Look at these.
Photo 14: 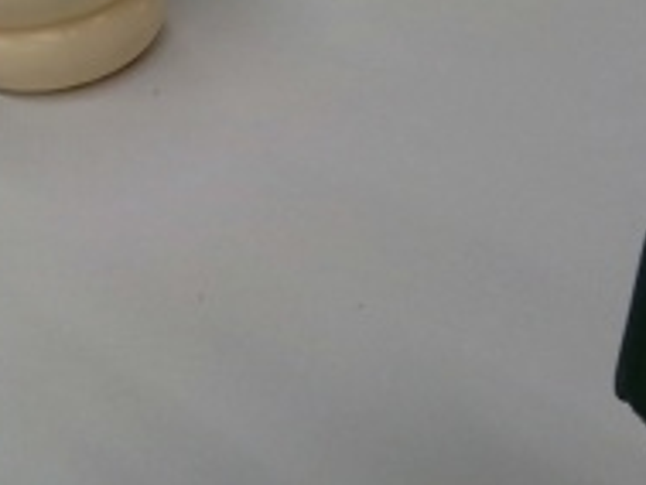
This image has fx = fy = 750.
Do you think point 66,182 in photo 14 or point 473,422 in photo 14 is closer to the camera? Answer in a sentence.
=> Comparing how far point 66,182 in photo 14 and point 473,422 in photo 14 are from the camera, the nearer is point 473,422 in photo 14.
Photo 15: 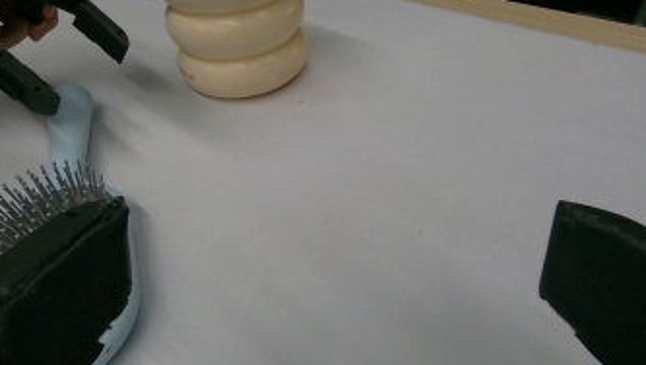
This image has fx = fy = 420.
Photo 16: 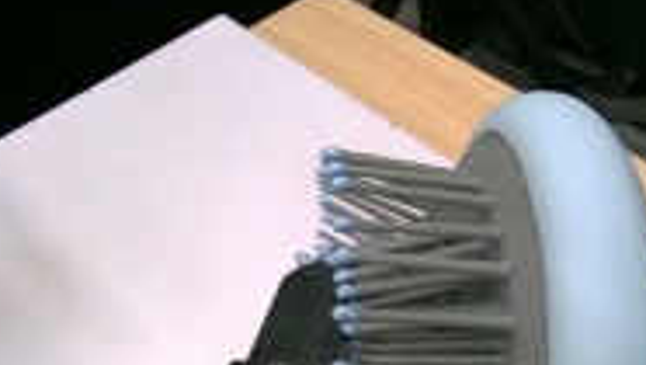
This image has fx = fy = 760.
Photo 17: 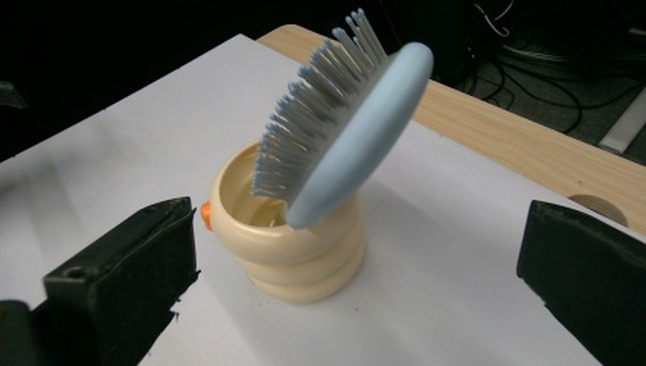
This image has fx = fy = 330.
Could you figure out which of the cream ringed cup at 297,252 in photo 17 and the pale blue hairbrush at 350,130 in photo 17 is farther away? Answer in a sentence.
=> Of the cream ringed cup at 297,252 in photo 17 and the pale blue hairbrush at 350,130 in photo 17, the one with the larger depth is the cream ringed cup.
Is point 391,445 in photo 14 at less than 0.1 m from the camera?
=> No.
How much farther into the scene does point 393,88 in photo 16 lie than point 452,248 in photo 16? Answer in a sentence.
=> Measured from the camera, point 393,88 in photo 16 sits behind point 452,248 in photo 16 by 0.471 m.
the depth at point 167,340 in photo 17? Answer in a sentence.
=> The distance from the camera to point 167,340 in photo 17 comes out to 0.259 m.
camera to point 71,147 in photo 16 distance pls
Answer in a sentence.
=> Looking through the camera, point 71,147 in photo 16 is about 0.540 m away.
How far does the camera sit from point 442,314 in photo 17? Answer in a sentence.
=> Along the camera's viewing axis, point 442,314 in photo 17 is 0.240 m out.
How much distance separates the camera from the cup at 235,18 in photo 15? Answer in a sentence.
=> Measured from the camera, the cup at 235,18 in photo 15 is 0.269 m away.
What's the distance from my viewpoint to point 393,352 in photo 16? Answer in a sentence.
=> Relative to the camera, point 393,352 in photo 16 sits at a depth of 0.085 m.
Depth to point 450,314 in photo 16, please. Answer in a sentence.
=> From the lens, point 450,314 in photo 16 is about 0.083 m away.
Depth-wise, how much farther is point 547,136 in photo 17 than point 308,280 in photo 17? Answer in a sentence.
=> The extra depth of point 547,136 in photo 17 over point 308,280 in photo 17 is 0.129 m.
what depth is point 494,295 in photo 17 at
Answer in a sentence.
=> The camera is separated from point 494,295 in photo 17 by 0.243 m.
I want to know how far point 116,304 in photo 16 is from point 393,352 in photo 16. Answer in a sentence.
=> Taking depth into account, point 116,304 in photo 16 and point 393,352 in photo 16 are 0.375 m apart.
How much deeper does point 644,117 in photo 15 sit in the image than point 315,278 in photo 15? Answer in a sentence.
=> The depth of point 644,117 in photo 15 exceeds that of point 315,278 in photo 15 by 0.072 m.
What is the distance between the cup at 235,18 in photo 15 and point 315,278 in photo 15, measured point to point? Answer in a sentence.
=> The real-world distance between the cup at 235,18 in photo 15 and point 315,278 in photo 15 is approximately 0.174 m.
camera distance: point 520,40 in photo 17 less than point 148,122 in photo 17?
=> No.
